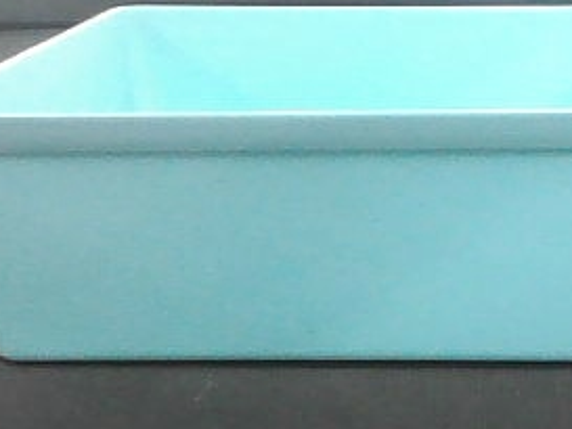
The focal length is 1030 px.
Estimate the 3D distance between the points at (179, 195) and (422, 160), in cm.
8.7
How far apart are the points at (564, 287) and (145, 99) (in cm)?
31.4
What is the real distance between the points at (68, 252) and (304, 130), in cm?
10.1
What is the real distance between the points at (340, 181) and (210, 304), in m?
0.070
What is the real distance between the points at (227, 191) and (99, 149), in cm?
4.6
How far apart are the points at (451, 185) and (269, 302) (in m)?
0.082
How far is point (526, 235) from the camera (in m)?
0.371
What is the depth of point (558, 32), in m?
0.565
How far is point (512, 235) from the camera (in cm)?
37.1
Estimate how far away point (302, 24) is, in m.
0.569
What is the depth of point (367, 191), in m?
0.366
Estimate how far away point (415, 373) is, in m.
0.393
